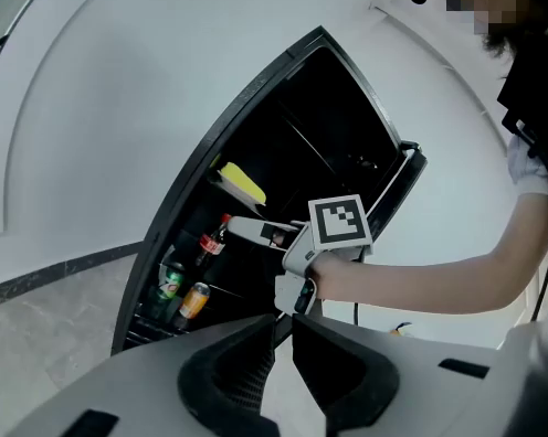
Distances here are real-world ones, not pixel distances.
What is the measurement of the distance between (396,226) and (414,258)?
31.5cm

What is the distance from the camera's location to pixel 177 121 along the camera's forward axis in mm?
564

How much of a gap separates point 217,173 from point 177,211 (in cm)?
17.0

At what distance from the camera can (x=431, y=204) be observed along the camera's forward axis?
0.92 meters

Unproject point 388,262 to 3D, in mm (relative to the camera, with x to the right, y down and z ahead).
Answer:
(760, 282, 948)

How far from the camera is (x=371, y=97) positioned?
294 mm

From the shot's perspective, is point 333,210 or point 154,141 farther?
point 154,141

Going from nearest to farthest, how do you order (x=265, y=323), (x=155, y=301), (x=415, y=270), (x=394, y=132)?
(x=265, y=323)
(x=415, y=270)
(x=394, y=132)
(x=155, y=301)

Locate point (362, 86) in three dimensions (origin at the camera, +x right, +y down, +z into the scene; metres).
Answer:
(0.185, -0.287, 0.282)

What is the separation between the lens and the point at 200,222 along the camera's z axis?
0.55 meters

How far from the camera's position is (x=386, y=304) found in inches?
5.99

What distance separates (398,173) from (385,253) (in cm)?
78.8

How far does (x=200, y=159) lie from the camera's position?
0.25 metres

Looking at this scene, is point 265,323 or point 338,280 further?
point 338,280

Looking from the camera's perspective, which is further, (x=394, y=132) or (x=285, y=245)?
(x=394, y=132)

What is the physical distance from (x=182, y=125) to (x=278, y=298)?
2.373 ft

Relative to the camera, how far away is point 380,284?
158 millimetres

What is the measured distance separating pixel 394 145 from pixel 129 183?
0.91 meters

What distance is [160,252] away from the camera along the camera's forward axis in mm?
291

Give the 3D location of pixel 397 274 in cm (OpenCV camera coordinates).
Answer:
(13.8, 6.1, 15.4)

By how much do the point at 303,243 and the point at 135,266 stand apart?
1.083 feet

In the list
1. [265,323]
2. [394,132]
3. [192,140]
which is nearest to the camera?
[265,323]

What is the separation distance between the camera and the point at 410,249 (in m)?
0.94
